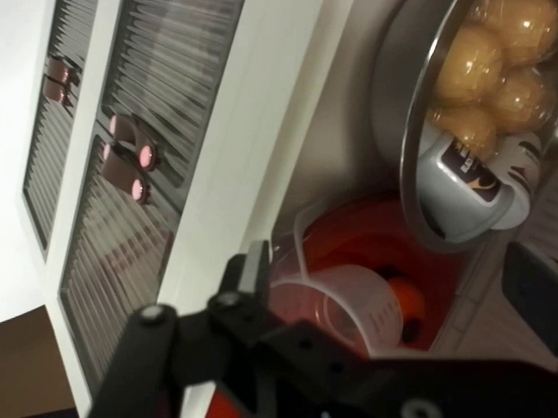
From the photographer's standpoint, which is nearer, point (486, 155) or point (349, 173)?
point (486, 155)

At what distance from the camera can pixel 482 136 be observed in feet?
0.82

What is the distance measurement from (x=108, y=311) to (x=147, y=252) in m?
0.10

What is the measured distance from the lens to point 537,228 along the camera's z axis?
37.3cm

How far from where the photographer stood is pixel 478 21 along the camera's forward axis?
0.23 m

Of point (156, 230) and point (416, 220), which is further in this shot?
point (156, 230)

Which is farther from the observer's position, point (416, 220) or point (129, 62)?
point (129, 62)

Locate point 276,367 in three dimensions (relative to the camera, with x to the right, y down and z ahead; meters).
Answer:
(-0.001, 0.034, 0.092)

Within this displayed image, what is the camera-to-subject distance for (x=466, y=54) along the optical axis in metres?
0.22

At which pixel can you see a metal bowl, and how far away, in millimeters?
[419, 98], 183 millimeters

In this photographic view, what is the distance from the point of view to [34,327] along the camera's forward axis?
1.37 m

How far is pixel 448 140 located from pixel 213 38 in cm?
15.1

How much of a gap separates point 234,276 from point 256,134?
9.3 centimetres

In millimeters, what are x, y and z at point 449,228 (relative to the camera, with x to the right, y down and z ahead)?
(99, 11, 243)

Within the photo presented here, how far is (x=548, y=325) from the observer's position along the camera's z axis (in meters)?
0.13

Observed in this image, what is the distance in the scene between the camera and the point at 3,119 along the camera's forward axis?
2.112 feet

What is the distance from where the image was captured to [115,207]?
0.37 meters

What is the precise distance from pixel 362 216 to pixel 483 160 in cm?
8.3

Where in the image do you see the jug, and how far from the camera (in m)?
(368, 290), 0.291 m
